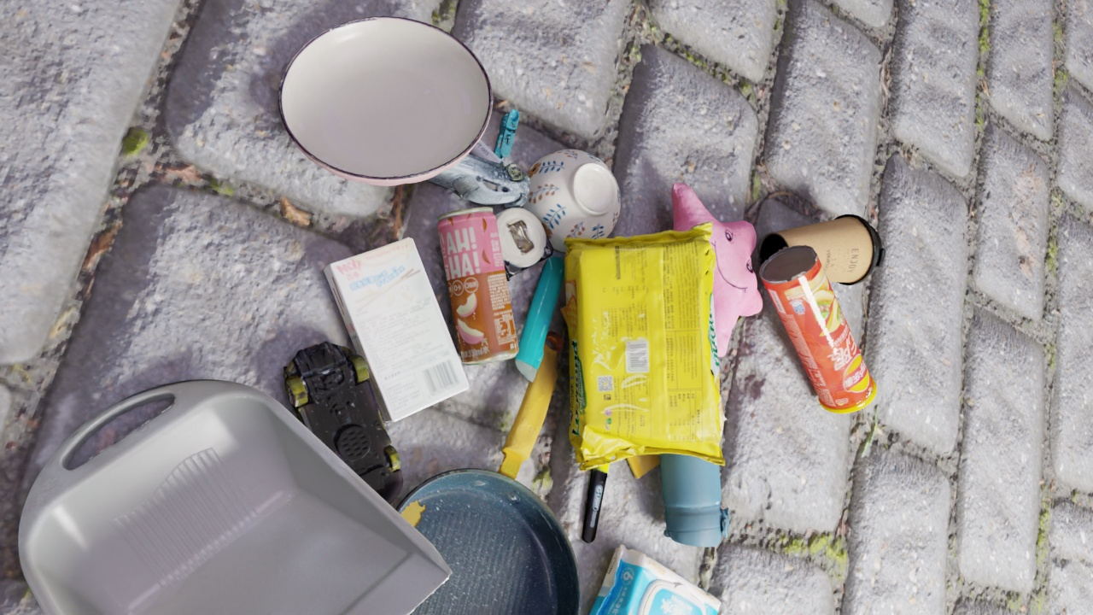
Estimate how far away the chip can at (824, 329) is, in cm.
94.8
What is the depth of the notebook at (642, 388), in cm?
88.0
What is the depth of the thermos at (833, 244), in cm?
99.5
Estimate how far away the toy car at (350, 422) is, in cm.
68.9
